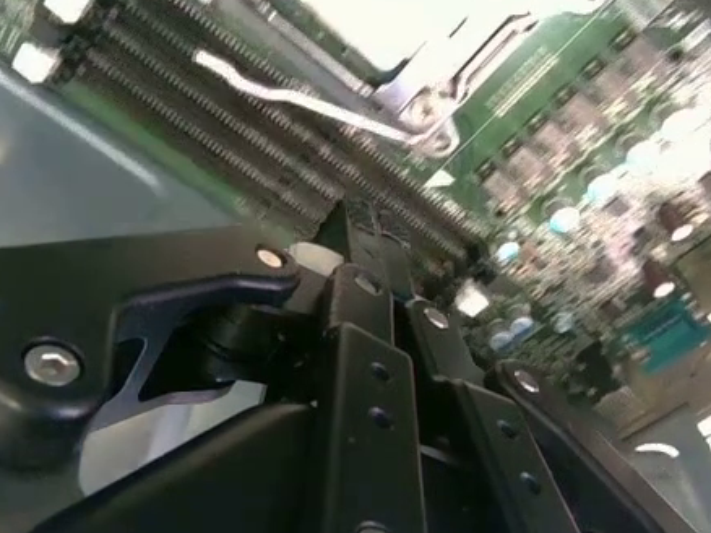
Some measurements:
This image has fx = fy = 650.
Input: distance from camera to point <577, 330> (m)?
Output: 0.239 m
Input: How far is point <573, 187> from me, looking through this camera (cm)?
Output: 20.6 cm
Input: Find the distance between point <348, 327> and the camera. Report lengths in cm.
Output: 9.8 cm
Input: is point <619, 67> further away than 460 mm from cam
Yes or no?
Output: no
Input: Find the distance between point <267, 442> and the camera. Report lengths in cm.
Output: 7.8 cm
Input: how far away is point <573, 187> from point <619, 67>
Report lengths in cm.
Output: 3.8 cm
